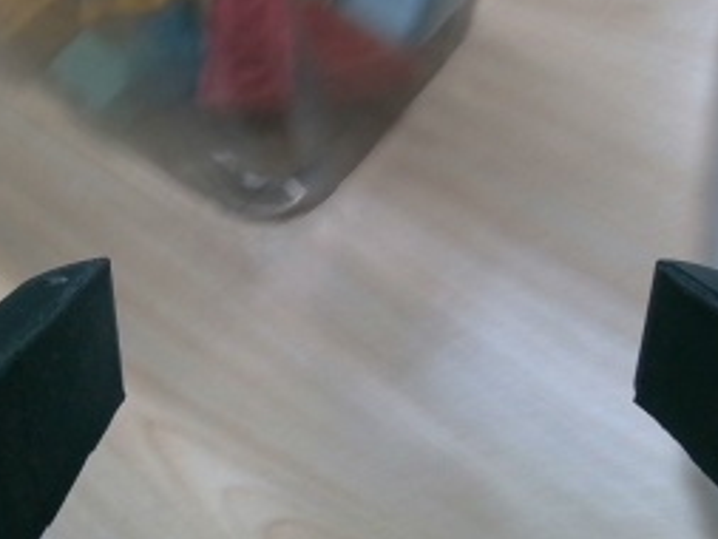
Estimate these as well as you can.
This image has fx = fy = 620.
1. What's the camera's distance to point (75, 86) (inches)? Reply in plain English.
Point (75, 86) appears at a camera distance of 9.0 in.
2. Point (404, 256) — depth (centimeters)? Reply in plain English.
The camera sees point (404, 256) at a depth of 19.6 cm.
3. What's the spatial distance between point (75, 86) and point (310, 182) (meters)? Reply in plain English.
Measured point to point, point (75, 86) and point (310, 182) are 0.104 m apart.
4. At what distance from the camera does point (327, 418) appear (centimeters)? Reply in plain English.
Point (327, 418) sits 17.8 cm from the camera.
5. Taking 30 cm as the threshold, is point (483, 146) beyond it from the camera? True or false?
False.
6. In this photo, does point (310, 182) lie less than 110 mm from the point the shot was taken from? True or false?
False.
